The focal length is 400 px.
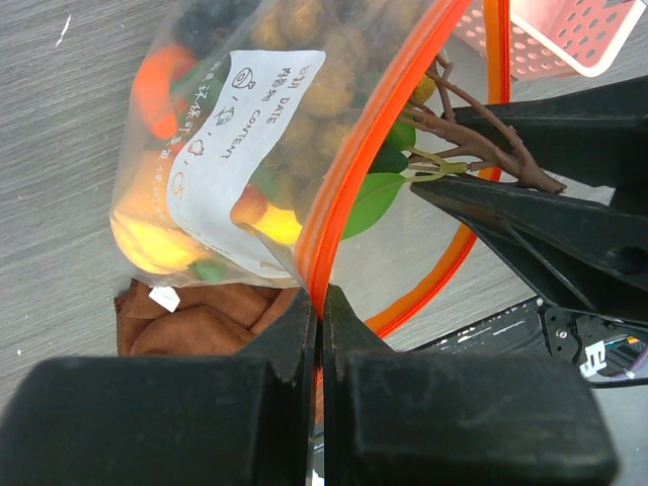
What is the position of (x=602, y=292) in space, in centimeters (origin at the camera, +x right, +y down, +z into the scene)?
(9.8, 1.7, 13.8)

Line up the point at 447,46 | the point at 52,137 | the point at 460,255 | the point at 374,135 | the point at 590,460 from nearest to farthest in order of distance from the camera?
1. the point at 590,460
2. the point at 374,135
3. the point at 460,255
4. the point at 52,137
5. the point at 447,46

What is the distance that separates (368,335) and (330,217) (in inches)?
1.39

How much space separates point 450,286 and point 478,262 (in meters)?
0.038

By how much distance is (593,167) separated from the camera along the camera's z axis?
145mm

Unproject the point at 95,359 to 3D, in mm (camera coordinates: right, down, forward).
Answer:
(-20, 10, 35)

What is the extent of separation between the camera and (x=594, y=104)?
0.123m

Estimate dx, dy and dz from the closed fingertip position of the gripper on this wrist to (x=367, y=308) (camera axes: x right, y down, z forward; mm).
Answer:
(45, 46, 249)

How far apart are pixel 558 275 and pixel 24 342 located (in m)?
0.407

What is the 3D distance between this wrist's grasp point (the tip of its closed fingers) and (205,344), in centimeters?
22.1

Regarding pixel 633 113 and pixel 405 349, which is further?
pixel 405 349

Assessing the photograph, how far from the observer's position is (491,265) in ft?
1.360

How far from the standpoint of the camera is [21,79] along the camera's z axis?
0.977ft

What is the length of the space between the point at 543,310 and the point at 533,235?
363 mm

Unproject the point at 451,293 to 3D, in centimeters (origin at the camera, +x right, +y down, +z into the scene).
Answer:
(13.1, 5.0, 41.3)

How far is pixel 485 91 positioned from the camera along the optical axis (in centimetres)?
36.9

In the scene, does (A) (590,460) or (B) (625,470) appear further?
(B) (625,470)

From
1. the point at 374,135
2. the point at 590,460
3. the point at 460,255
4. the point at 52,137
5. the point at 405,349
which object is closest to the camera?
the point at 590,460

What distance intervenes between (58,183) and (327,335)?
1.051ft

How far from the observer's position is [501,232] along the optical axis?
0.155 m

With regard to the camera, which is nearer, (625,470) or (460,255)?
(460,255)

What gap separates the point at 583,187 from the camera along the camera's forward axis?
0.394 m

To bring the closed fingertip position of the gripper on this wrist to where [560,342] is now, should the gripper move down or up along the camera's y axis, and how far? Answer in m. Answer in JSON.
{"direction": "down", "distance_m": 0.094}

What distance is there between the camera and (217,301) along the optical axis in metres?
0.348

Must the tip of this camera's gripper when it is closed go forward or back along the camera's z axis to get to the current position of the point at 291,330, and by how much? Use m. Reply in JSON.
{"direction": "back", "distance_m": 0.052}

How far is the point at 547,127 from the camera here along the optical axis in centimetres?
13.3

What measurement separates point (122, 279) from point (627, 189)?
14.05 inches
